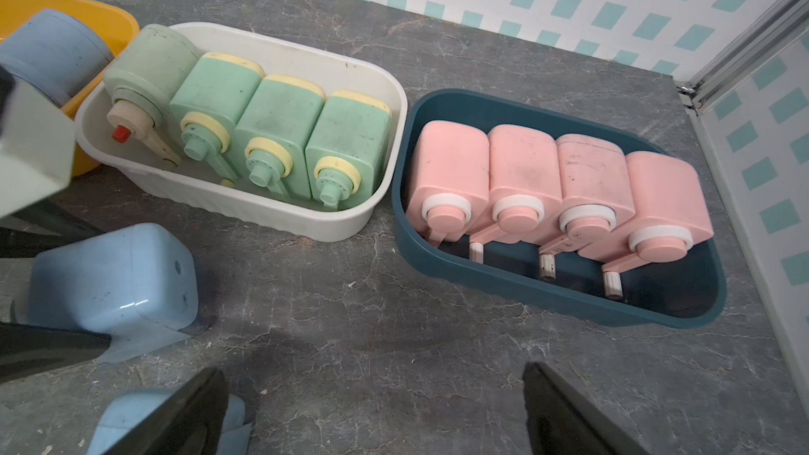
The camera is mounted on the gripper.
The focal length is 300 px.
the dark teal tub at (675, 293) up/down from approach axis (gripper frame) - 0.066 m down
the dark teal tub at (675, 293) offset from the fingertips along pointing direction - 0.125 m
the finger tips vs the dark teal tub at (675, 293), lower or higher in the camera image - lower
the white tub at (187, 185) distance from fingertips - 0.191 m
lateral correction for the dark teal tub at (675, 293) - right
